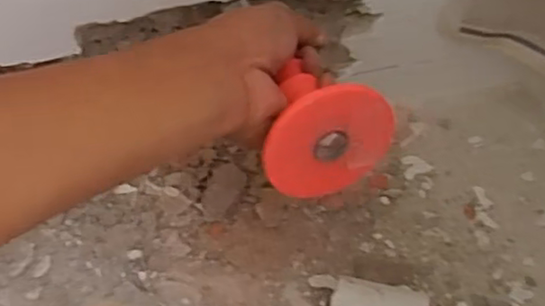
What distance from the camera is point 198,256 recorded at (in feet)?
1.68

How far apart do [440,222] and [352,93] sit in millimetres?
217

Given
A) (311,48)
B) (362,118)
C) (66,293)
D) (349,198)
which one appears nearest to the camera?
(362,118)

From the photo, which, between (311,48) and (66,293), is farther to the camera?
(66,293)

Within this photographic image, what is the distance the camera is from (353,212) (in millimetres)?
536

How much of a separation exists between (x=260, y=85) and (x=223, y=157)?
0.20 meters

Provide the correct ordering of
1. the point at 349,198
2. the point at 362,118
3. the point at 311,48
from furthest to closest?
the point at 349,198 → the point at 311,48 → the point at 362,118

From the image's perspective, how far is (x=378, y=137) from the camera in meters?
0.39

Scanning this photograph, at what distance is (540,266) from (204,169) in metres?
0.27

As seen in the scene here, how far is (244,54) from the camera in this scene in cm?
36.3

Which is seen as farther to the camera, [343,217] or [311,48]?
[343,217]

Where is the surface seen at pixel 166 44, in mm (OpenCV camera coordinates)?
(-57, -58, 352)

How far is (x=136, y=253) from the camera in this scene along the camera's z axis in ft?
1.66

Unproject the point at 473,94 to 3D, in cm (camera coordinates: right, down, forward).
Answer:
(18.0, -5.2, 60.7)

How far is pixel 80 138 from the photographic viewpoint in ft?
1.00

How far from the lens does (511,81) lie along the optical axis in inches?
24.11

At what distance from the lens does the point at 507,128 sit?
589 mm

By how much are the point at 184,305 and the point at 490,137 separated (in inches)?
11.78

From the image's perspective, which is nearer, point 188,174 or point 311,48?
point 311,48

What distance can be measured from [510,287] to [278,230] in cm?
17.6

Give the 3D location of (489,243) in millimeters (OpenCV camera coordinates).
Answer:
(167, 70, 521)

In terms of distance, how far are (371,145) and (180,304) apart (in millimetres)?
191

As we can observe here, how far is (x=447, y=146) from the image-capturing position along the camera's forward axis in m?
0.58
